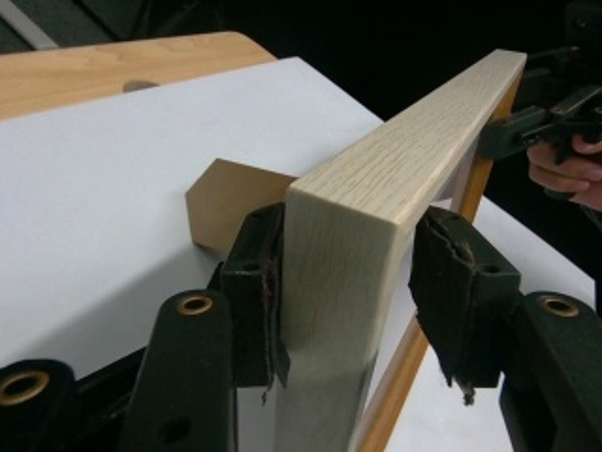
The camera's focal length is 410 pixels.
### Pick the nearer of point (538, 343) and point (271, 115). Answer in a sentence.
Point (538, 343) is closest.

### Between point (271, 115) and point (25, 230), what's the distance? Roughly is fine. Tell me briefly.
~273 millimetres

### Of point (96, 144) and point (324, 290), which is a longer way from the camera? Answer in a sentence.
Point (96, 144) is further.

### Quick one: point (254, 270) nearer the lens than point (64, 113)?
Yep.

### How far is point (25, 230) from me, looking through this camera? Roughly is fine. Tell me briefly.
Close to 241 millimetres.

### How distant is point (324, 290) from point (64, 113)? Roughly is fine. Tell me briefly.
About 318 millimetres.

